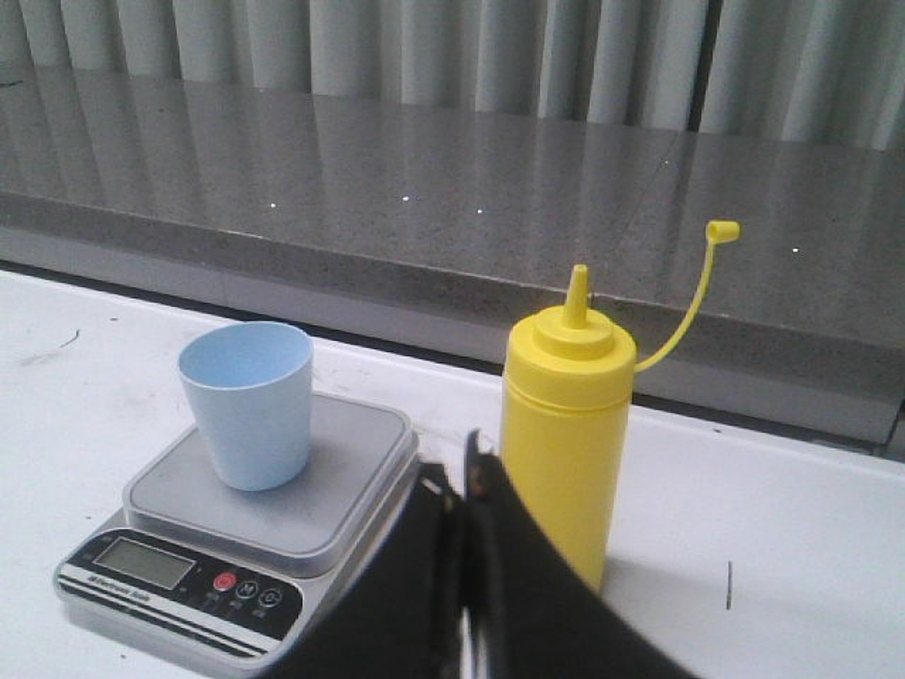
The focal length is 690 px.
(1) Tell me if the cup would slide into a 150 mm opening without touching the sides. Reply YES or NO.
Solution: YES
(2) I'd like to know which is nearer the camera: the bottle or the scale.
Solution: The bottle
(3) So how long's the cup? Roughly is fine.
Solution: Around 100 mm
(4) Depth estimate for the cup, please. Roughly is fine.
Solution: Around 425 mm
